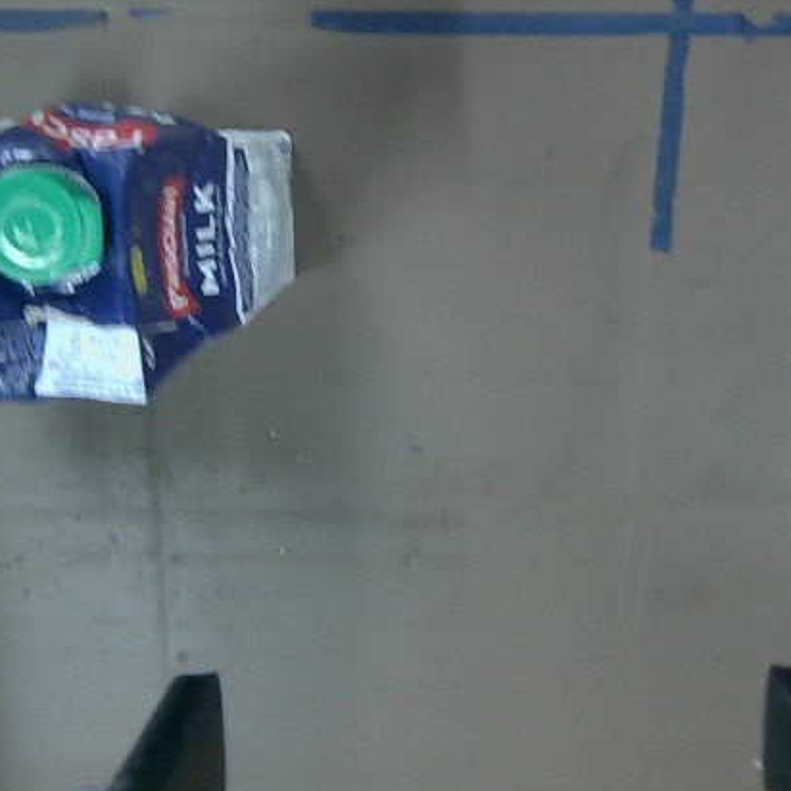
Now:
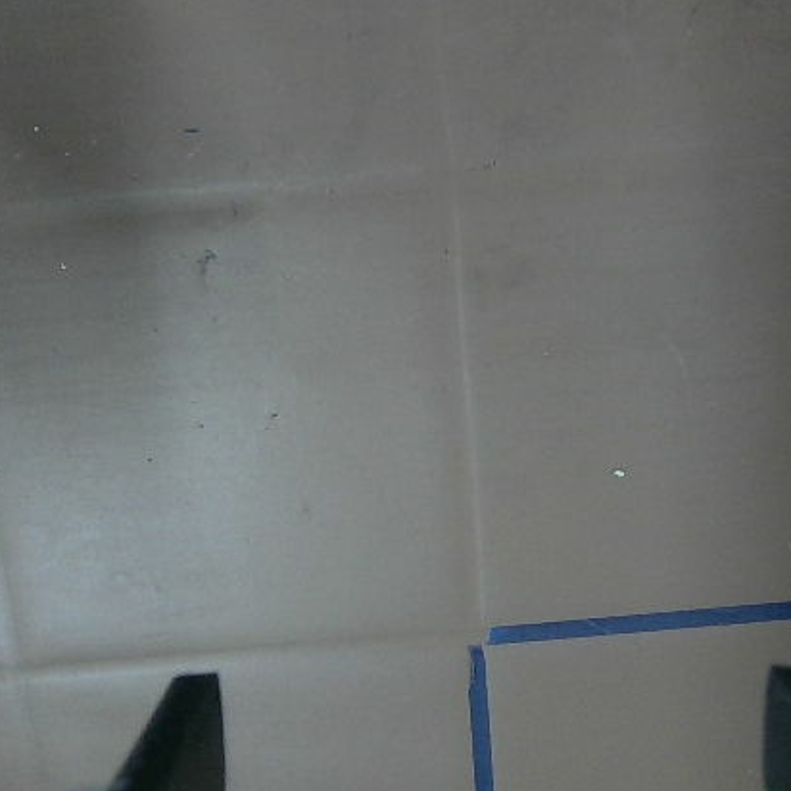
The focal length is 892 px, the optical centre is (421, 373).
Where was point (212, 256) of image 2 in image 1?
[418, 554]
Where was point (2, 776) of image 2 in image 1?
out of view
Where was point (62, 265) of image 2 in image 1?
[280, 550]
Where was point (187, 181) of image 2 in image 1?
[405, 490]
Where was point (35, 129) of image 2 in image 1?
[272, 434]
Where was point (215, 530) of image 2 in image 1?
[388, 778]
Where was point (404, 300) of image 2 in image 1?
[588, 607]
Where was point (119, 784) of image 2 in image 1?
on the gripper
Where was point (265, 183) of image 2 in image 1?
[477, 498]
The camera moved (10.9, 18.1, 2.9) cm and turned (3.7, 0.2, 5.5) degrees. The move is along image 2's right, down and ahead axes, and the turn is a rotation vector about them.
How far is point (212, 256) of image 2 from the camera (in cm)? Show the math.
Match in image 1: (418, 554)
Lens distortion: small
With the camera's turn undone = (418, 554) rotated by (-3.7, -0.2, -5.5) degrees = (435, 614)
Shift in y = 614 − 256 = 358 px
Pixels from centre = 614 − 373 = 241 px
Depth = (focal length × move down − pixels from centre × move ahead) ÷ shift = (892 × 18.1 − 241 × 2.9) ÷ 358 = (16145.2 − 698.9) ÷ 358 = 15446.3 ÷ 358 = 43.1 cm
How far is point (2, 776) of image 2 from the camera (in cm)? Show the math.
Match in image 1: out of view, so can't triangulate
Estimated depth ≈ 48.4 cm
